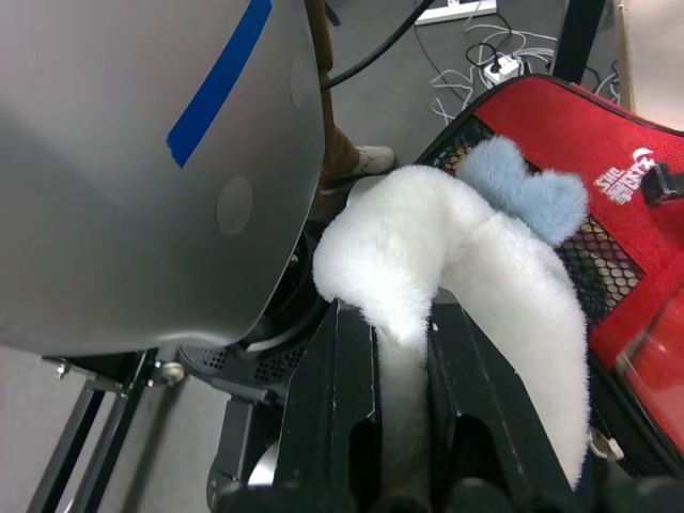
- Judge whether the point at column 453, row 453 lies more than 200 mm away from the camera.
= No
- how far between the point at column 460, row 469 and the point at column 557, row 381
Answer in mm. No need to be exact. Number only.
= 40
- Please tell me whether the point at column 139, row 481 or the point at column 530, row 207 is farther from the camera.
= point at column 139, row 481
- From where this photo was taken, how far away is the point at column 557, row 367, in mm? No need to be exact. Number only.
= 93
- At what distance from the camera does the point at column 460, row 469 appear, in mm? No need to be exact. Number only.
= 64
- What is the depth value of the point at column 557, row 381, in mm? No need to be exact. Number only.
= 91
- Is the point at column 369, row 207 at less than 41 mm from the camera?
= No
